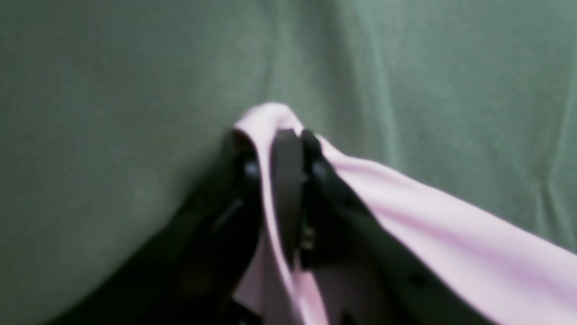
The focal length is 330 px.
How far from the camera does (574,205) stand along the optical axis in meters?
0.168

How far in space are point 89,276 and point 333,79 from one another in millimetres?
113

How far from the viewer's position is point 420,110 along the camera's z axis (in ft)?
0.479

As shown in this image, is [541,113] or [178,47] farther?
[541,113]

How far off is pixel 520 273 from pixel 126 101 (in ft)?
0.559

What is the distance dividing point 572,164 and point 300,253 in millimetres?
155

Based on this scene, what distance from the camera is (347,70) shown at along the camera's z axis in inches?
5.42

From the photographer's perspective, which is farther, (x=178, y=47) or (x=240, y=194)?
(x=178, y=47)

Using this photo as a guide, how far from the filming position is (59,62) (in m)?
0.109

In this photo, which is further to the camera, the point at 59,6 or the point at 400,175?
the point at 400,175

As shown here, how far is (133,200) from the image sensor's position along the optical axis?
0.111m

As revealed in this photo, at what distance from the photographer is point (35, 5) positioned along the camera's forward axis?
108 mm

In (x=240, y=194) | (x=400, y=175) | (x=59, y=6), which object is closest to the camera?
(x=240, y=194)

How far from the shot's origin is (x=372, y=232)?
7.6cm

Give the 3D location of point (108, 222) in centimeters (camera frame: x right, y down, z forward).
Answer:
(-6.0, 2.0, 10.8)

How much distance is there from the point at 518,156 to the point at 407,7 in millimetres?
86

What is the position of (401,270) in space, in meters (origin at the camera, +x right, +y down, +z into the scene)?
(0.022, 0.021, 0.065)

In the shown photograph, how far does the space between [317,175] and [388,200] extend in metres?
0.048

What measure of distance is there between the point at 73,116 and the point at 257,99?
63mm

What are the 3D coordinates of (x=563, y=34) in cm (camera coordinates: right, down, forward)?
(13.8, -6.4, 17.3)

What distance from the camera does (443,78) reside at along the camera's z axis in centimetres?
15.1

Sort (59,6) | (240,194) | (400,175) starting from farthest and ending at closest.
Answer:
(400,175) > (59,6) > (240,194)

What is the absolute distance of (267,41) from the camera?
12.9 centimetres
